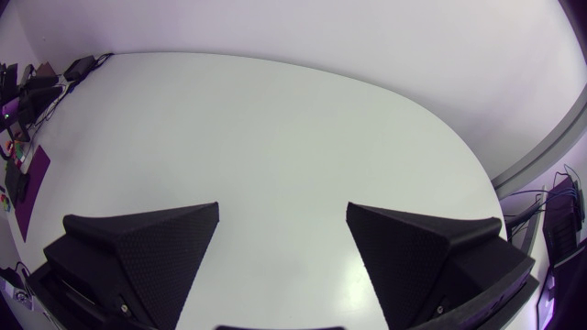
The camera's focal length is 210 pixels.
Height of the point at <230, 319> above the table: 0.0 centimetres
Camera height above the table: 34.0 centimetres
